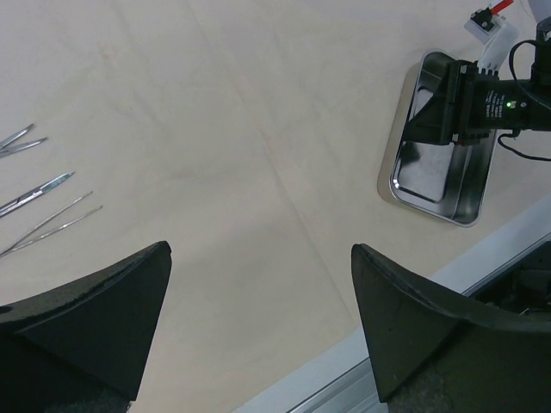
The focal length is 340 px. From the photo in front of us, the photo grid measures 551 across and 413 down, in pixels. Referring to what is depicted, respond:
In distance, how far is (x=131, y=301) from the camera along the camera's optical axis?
0.352ft

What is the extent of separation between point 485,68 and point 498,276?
33.1cm

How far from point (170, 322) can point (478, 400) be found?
15.92 inches

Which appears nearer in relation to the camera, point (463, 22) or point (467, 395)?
point (467, 395)

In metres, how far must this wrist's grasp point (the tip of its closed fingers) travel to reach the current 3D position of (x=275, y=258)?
0.308

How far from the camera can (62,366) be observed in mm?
74

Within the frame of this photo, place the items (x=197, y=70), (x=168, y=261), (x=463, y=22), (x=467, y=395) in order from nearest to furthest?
(x=467, y=395) < (x=168, y=261) < (x=197, y=70) < (x=463, y=22)

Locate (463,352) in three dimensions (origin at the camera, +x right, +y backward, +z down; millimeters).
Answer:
(35, -62, 26)

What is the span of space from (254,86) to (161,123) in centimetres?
13.4

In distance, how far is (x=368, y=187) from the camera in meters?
0.495

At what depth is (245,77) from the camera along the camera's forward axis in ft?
1.504

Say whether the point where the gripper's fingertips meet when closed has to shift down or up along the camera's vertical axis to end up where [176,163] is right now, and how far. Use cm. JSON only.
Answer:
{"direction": "up", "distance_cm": 7.7}

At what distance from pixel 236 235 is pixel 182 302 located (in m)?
0.107

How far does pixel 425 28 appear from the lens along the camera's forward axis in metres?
0.537

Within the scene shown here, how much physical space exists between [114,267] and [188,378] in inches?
14.41

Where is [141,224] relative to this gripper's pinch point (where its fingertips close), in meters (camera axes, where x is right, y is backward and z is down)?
(-0.157, -0.265, 0.001)

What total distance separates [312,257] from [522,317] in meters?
0.398

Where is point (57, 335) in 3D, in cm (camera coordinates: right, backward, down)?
(-4.6, -7.2, 2.7)

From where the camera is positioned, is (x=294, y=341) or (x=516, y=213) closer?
(x=294, y=341)

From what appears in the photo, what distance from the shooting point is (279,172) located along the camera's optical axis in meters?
0.462

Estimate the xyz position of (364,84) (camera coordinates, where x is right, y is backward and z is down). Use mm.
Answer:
(136, -504, -188)

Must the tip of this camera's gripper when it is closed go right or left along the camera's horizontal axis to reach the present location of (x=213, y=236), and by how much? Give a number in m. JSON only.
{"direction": "left", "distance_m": 0.073}

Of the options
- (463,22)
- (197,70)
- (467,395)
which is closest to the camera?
(467,395)

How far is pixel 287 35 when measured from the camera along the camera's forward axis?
1.566ft

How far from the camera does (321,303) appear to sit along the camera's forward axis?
0.466 meters

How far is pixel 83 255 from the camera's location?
39.6 centimetres

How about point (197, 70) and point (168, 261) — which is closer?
point (168, 261)
